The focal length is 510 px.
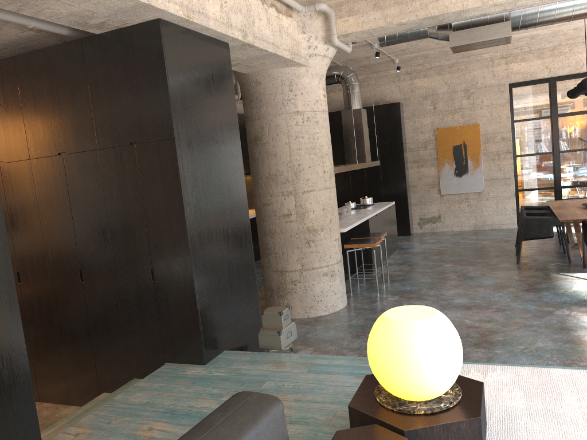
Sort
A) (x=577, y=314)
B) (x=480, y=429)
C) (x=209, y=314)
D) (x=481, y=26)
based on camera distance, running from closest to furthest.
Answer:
(x=480, y=429) < (x=209, y=314) < (x=577, y=314) < (x=481, y=26)

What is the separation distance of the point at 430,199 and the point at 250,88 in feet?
22.2

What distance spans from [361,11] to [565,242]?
4.63m

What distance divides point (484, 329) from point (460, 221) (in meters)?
6.64

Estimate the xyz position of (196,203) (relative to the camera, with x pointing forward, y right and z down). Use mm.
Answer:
(3888, -743, -129)

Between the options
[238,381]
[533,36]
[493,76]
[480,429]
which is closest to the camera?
[480,429]

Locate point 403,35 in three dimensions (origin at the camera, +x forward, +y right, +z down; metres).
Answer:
(6.45, 1.40, -2.34)

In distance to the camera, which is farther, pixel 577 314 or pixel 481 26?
pixel 481 26

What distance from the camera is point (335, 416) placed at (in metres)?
2.89

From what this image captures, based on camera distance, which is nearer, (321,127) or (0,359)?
(0,359)

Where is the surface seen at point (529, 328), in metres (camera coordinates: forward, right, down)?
(5.13, 2.39, 1.10)

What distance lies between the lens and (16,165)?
4.32 metres

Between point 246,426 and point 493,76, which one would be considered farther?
point 493,76

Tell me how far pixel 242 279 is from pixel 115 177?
1.38 m

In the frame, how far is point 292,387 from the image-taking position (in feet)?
10.9

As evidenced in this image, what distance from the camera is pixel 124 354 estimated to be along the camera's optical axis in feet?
13.7

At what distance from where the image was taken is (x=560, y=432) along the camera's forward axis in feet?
8.12

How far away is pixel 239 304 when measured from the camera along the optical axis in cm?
442

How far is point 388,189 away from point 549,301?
237 inches

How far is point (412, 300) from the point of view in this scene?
258 inches

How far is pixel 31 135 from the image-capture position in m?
4.21

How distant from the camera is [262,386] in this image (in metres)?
3.39

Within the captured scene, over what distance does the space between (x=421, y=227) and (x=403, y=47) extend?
433 centimetres
